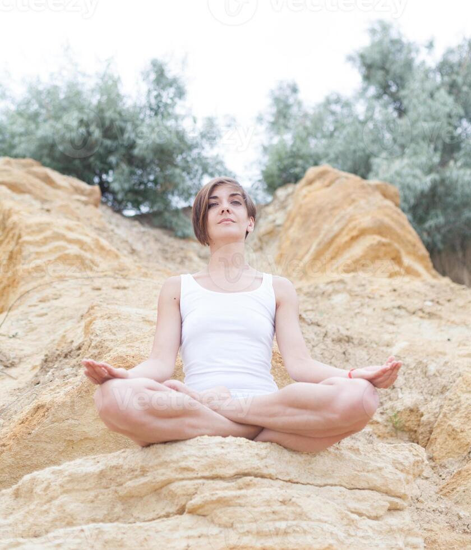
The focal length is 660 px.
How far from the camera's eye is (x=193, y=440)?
232cm

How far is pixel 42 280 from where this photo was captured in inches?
216

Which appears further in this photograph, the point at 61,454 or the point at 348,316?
the point at 348,316

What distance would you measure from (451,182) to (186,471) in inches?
291

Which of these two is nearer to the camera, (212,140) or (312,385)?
(312,385)

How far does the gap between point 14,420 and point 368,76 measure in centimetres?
882

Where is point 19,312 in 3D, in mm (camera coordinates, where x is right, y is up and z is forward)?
(-1661, -287, 5043)

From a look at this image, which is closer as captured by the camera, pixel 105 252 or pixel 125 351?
pixel 125 351

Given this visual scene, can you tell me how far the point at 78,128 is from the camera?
8.12m

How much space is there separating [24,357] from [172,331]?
6.37 feet

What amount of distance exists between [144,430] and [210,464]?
259 mm

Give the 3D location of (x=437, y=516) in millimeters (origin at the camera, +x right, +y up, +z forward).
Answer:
(903, -1079, 2932)

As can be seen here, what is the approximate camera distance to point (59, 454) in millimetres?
2953

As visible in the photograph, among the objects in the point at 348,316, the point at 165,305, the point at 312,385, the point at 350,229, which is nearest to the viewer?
the point at 312,385

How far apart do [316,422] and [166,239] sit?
605cm

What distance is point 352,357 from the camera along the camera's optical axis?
475 centimetres

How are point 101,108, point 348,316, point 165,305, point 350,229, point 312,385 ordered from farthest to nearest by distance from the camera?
1. point 101,108
2. point 350,229
3. point 348,316
4. point 165,305
5. point 312,385

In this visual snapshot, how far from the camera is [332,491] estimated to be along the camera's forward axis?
235 cm

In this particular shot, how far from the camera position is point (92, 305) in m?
4.29

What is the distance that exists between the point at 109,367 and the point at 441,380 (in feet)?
8.55

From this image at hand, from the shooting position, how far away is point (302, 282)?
6879 millimetres

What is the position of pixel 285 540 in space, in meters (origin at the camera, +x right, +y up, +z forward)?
(0.16, -0.85, 2.10)

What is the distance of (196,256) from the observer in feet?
26.3
